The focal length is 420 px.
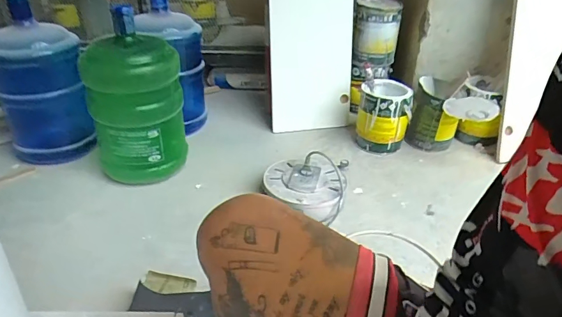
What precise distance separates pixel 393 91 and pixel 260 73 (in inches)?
28.33

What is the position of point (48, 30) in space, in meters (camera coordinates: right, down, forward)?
(-0.638, -0.350, 1.155)

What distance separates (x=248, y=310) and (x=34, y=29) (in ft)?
3.562

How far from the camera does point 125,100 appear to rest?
1.077m

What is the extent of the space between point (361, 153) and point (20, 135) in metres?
1.050

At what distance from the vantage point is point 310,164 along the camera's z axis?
3.816 ft

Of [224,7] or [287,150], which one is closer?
[287,150]

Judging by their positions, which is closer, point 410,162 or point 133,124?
point 133,124

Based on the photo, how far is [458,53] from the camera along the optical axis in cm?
134.8

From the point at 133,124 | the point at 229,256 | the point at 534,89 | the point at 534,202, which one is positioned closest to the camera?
the point at 534,202

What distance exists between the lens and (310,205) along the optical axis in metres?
1.070

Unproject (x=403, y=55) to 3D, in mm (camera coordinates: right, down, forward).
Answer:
(420, -354, 1443)

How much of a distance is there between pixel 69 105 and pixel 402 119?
96.7 centimetres

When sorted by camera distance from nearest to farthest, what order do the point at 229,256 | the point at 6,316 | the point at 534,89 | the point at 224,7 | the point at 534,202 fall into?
the point at 534,202, the point at 229,256, the point at 6,316, the point at 534,89, the point at 224,7

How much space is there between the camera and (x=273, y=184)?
1152 millimetres

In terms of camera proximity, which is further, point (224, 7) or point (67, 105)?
point (224, 7)

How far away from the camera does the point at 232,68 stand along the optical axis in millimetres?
1738

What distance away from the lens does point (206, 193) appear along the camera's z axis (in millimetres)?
1237

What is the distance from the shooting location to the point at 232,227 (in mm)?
457

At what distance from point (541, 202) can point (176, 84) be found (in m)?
1.078

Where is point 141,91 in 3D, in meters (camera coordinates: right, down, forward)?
(-0.354, -0.169, 1.067)

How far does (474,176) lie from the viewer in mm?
1288

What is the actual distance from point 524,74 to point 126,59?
113.7 cm
